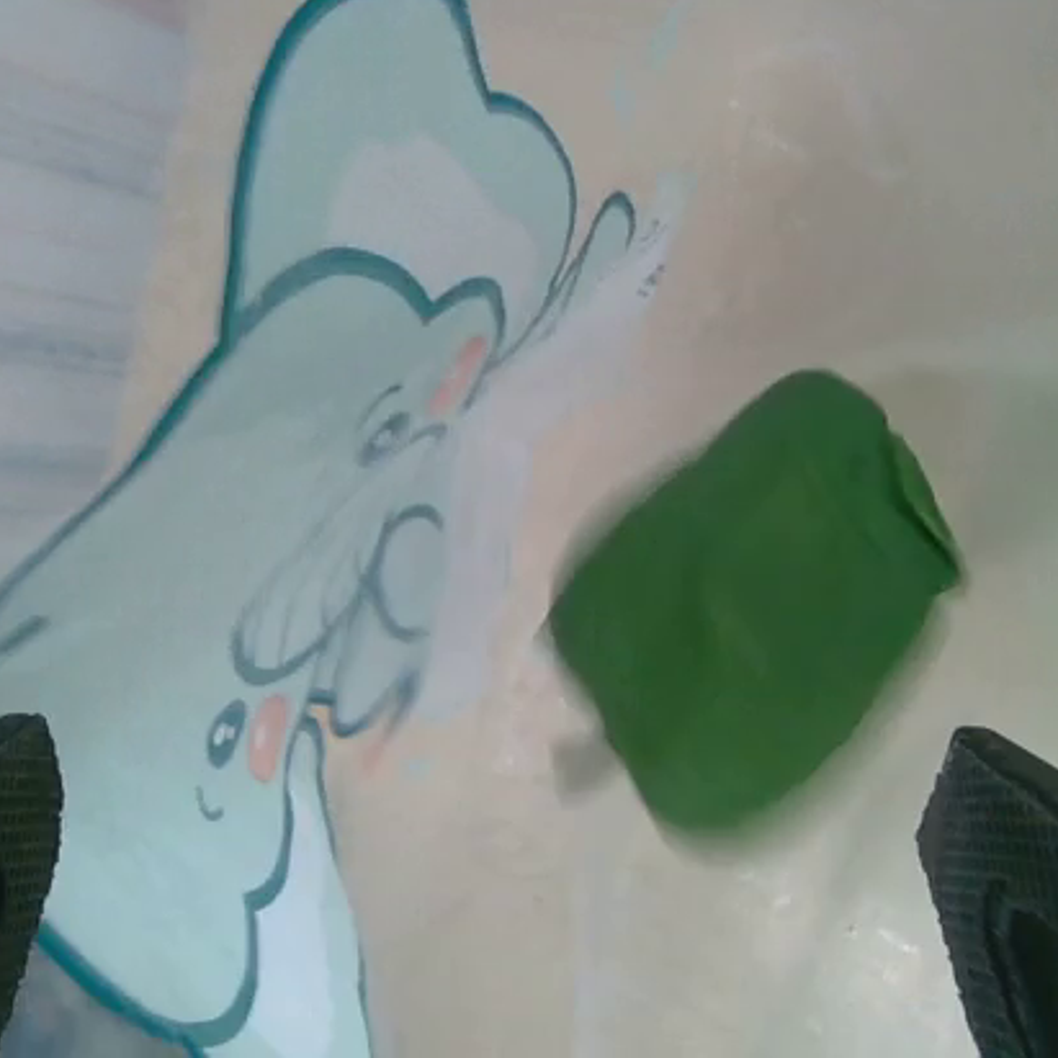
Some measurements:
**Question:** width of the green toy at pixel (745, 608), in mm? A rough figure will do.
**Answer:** approx. 97 millimetres

